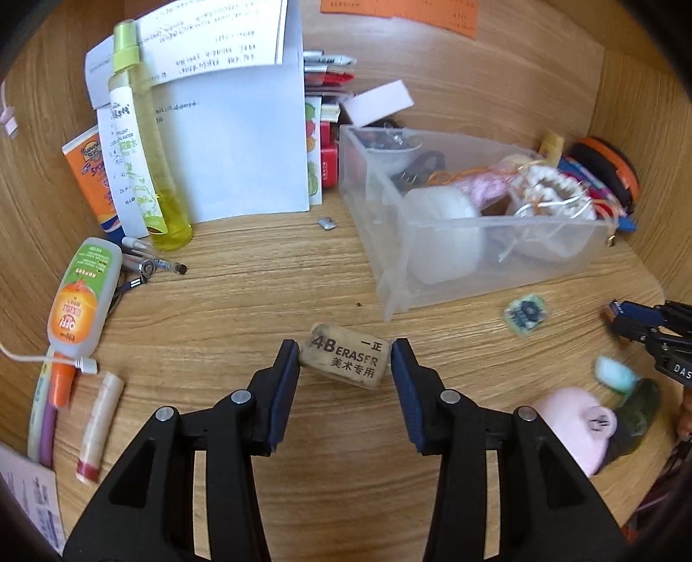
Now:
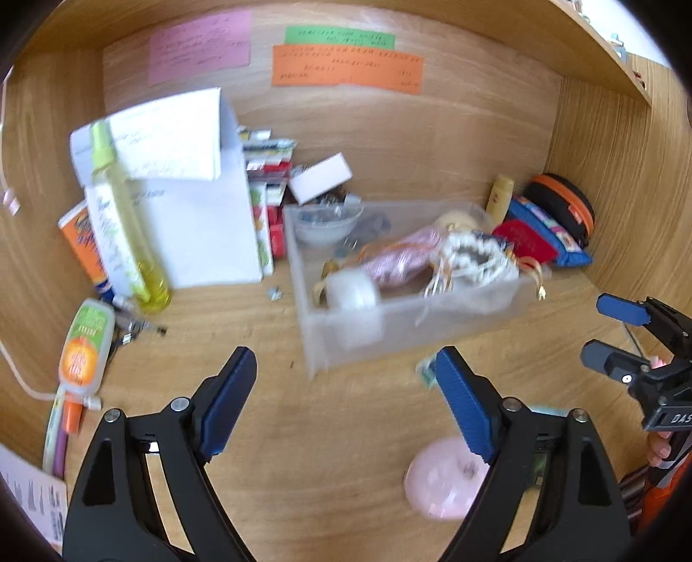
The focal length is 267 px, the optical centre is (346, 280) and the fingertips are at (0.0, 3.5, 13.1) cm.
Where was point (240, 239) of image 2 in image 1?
[288, 157]
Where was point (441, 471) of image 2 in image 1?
[565, 425]
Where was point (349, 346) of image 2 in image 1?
[439, 273]
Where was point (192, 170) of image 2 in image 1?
[244, 58]
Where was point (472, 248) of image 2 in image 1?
[554, 182]
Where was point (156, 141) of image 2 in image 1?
[198, 31]
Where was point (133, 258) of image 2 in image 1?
[150, 181]
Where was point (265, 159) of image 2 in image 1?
[326, 67]
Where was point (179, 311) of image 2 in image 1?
[205, 247]
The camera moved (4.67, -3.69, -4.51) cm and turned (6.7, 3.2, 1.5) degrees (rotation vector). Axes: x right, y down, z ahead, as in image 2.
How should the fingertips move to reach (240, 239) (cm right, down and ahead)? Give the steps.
In image 1: (288, 157)
Lens distortion: too large to triangulate
Estimated depth ≈ 26.5 cm
Right of the camera ≈ -11.3 cm
Down from the camera ≈ -4.4 cm
Offset = (right, down, depth) − fingertips = (-11.3, -4.4, 26.5) − (0.0, 3.5, 13.1) = (-11.3, -7.9, 13.4) cm
Is that point where the fingertips would close? no
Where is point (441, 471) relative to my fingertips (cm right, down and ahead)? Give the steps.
In image 1: (565, 425)
Lens distortion: too large to triangulate
Estimated depth ≈ 12.2 cm
Right of the camera ≈ 5.7 cm
Down from the camera ≈ 11.4 cm
Offset = (right, down, depth) − fingertips = (5.7, 11.4, 12.2) − (0.0, 3.5, 13.1) = (5.7, 7.9, -0.9) cm
Is that point where the fingertips would close? no
